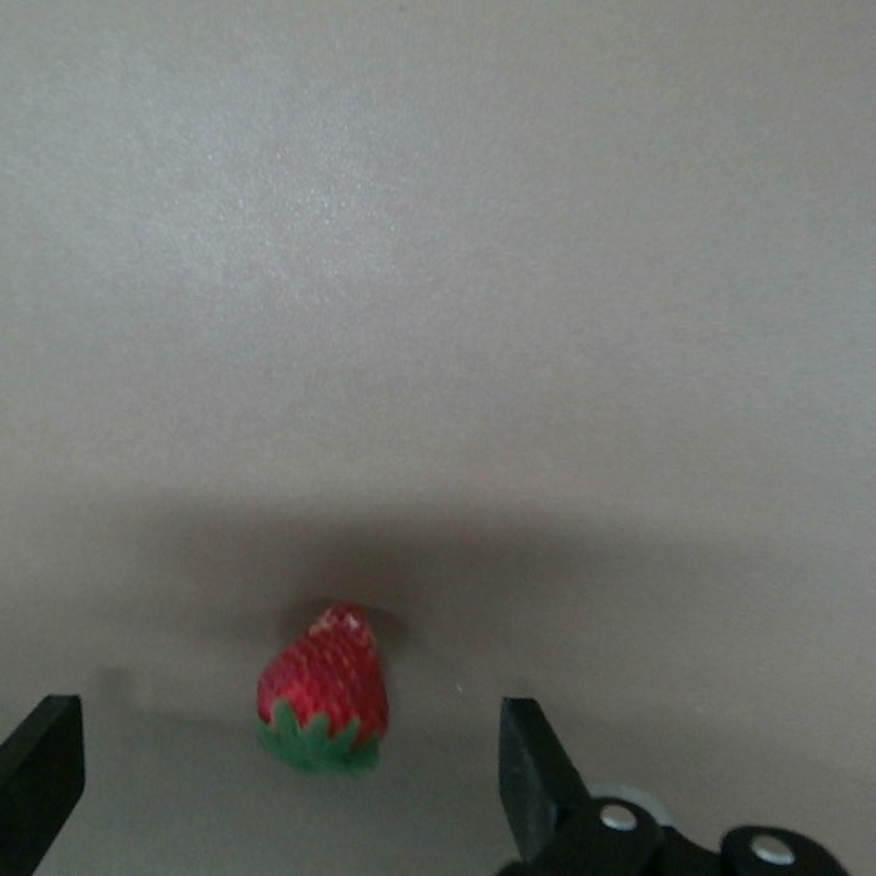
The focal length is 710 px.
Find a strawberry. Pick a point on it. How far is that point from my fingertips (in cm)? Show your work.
Where the fingertips would meet: pixel (293, 713), depth ≈ 16.4 cm
Strawberry: pixel (322, 692), depth ≈ 15.1 cm
Forward = object depth − fingertip depth = 15.1 − 16.4 = -1.3 cm
Right of the fingertips ≈ 0.7 cm
Down from the fingertips ≈ -0.9 cm
Straight-line distance = √(forward² + right² + down²) = √((-1.3)² + 0.7² + (-0.9)²) = 1.7 cm
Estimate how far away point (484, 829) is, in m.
0.176
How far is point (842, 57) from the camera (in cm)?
15.8
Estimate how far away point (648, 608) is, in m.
0.170
